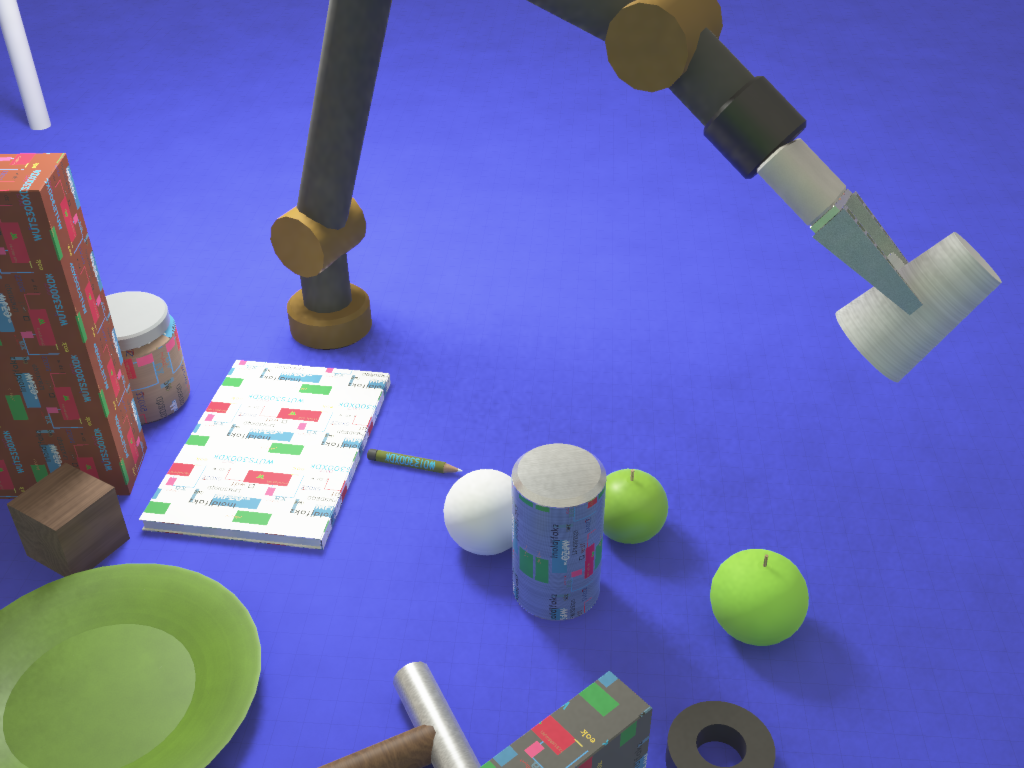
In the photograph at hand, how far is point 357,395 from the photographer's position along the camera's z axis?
3.288 ft

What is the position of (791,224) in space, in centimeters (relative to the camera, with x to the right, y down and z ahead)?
(33.1, -18.9, 128.2)

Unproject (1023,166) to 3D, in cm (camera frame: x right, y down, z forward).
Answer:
(66.2, -28.1, 140.0)

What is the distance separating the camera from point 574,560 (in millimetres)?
760

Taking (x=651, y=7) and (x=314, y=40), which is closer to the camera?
(x=651, y=7)

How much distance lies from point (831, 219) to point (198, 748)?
1.785 ft

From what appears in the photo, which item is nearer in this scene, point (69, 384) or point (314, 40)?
point (69, 384)

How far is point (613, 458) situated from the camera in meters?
0.947

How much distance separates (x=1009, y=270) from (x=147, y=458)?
0.923 meters

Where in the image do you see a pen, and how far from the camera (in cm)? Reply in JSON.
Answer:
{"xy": [410, 461], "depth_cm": 93.3}

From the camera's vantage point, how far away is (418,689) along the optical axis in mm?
721

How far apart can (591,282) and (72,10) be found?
1278 millimetres

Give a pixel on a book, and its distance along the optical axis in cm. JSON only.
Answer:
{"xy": [270, 455], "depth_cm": 93.5}

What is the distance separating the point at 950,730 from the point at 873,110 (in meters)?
1.058

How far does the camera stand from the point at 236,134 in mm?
1500

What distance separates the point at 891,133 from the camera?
1485 mm

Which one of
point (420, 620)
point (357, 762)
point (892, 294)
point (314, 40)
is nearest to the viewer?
point (357, 762)

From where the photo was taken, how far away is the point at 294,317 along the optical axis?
3.516 ft

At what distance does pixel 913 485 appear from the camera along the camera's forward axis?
91.6cm
